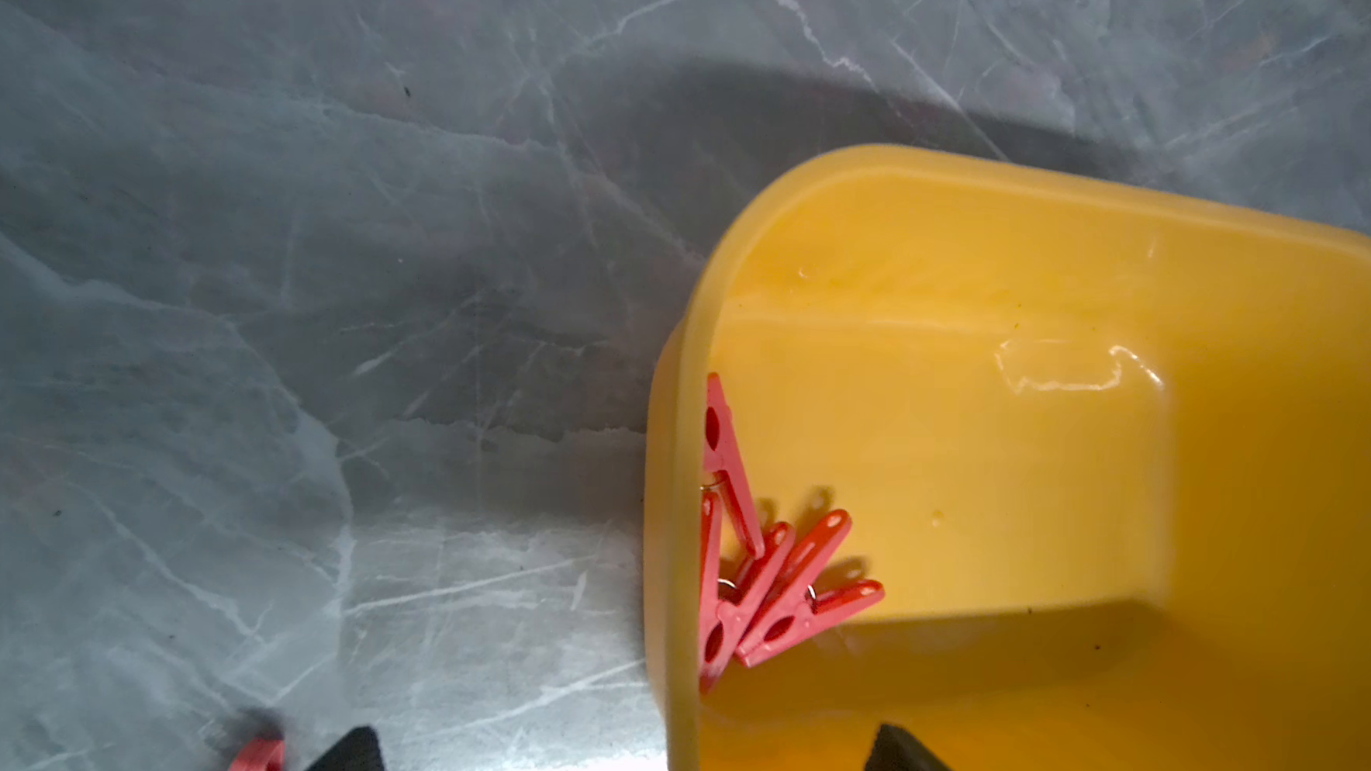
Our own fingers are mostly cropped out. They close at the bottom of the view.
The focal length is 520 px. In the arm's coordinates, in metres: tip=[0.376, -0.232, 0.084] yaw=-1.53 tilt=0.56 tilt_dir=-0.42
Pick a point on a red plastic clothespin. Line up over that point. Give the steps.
Red plastic clothespin: pixel (726, 616)
Spot straight below the gripper: (581, 639)
Offset right in the image ≈ 0.041 m
Offset up in the image ≈ 0.007 m
Image right, in the arm's axes = (cos(yaw), sin(yaw)) = (cos(-1.53), sin(-1.53)) = (0.041, -0.999)
Image up, in the arm's axes = (-sin(yaw), cos(yaw)) = (0.999, 0.041)
Move = offset right × image right + offset up × image up = 0.041 × (0.041, -0.999) + 0.007 × (0.999, 0.041) = (0.009, -0.041) m
Goal = tip + move = (0.376, -0.232) + (0.009, -0.041) = (0.385, -0.273) m
Distance to move = √(0.009² + (-0.041)²) = 0.042 m
Lined up before moving (within 0.02 m)? 0.042 ≥ 0.02, so no
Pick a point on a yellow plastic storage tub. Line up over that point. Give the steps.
Yellow plastic storage tub: pixel (1082, 380)
Spot straight below the gripper: (581, 639)
Offset right in the image ≈ 0.195 m
Offset up in the image ≈ 0.081 m
Image right, in the arm's axes = (cos(yaw), sin(yaw)) = (cos(-1.53), sin(-1.53)) = (0.041, -0.999)
Image up, in the arm's axes = (-sin(yaw), cos(yaw)) = (0.999, 0.041)
Move = offset right × image right + offset up × image up = 0.195 × (0.041, -0.999) + 0.081 × (0.999, 0.041) = (0.089, -0.191) m
Goal = tip + move = (0.376, -0.232) + (0.089, -0.191) = (0.465, -0.423) m
Distance to move = √(0.089² + (-0.191)²) = 0.211 m
Lined up before moving (within 0.02 m)? 0.211 ≥ 0.02, so no
